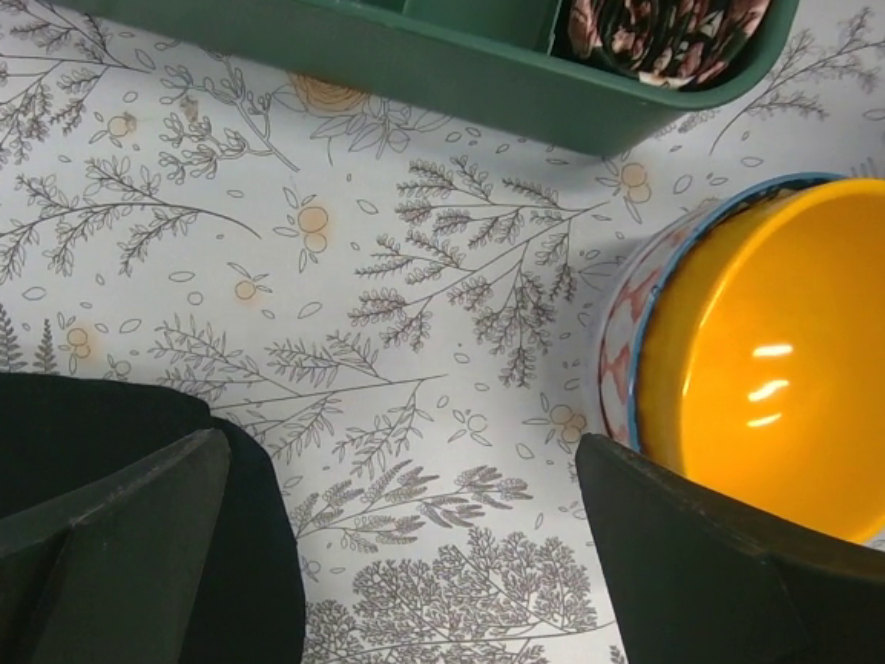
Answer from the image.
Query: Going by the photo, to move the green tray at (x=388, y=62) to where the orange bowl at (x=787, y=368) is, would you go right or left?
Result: right
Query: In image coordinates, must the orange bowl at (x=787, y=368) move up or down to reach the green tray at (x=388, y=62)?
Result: up
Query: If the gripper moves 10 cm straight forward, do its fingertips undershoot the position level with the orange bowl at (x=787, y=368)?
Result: no
